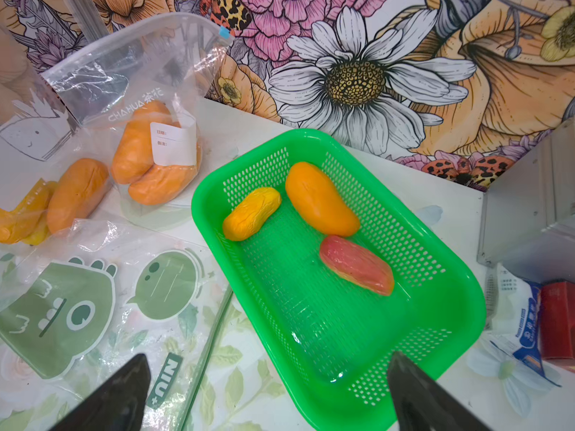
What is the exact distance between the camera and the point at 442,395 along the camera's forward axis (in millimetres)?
73

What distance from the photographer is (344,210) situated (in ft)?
1.330

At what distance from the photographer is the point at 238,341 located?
0.355m

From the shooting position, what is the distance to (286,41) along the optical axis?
0.431m

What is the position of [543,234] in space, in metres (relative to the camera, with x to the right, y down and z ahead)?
(0.326, 0.023, 0.338)

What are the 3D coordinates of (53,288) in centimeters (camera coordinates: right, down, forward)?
(-39.6, 11.5, 37.0)

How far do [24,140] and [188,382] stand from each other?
1.355 feet

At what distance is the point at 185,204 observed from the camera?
1.512 feet

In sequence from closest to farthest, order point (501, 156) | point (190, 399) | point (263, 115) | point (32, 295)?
point (190, 399)
point (32, 295)
point (501, 156)
point (263, 115)

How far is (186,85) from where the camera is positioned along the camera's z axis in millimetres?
365

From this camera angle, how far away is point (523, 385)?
1.145 ft

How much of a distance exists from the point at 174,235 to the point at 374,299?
0.361 m

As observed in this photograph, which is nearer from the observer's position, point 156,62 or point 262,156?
point 156,62

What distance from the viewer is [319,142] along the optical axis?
16.62 inches

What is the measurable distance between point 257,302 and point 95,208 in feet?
1.257

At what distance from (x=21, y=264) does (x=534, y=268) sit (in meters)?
0.847

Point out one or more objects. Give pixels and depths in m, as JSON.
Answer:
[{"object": "green basket", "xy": [253, 164], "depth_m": 0.412}]
